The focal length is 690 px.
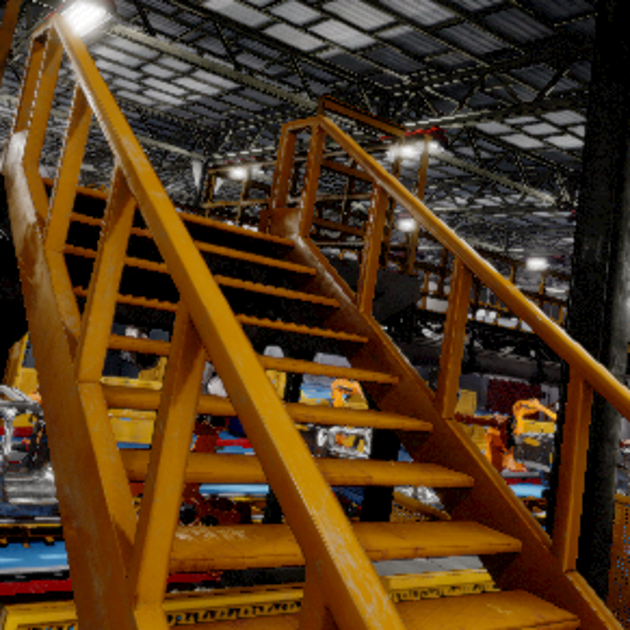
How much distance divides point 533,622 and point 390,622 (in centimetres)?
198

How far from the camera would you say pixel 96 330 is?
2.68 meters

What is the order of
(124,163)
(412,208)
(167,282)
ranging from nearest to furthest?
(124,163) < (412,208) < (167,282)

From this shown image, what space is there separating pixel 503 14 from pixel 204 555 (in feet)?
36.4

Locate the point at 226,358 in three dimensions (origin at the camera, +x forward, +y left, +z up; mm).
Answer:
(1877, 245, -102)

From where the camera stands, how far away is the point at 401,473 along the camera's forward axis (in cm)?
355

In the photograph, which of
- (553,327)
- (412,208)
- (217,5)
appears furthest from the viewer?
(217,5)

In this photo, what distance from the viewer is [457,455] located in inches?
154

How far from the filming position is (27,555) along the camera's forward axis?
944 cm

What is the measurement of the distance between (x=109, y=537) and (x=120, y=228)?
3.70ft

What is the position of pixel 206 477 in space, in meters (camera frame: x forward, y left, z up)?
(2.79, 0.43, -0.60)

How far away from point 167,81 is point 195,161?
14.0 ft

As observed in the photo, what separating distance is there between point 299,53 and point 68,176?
11697 millimetres

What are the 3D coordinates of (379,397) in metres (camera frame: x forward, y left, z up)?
(4.37, -0.37, -0.45)

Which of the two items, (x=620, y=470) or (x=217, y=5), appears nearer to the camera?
(x=217, y=5)

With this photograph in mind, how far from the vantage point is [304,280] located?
507 centimetres

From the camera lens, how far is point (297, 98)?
1396cm

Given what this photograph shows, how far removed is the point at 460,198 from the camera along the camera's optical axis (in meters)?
26.1

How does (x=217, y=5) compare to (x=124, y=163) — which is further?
(x=217, y=5)

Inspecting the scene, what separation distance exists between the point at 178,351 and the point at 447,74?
13.4m

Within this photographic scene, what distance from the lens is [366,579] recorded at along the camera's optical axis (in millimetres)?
1490

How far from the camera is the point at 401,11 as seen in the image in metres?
11.6

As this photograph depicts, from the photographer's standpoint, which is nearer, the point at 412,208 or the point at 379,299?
the point at 412,208
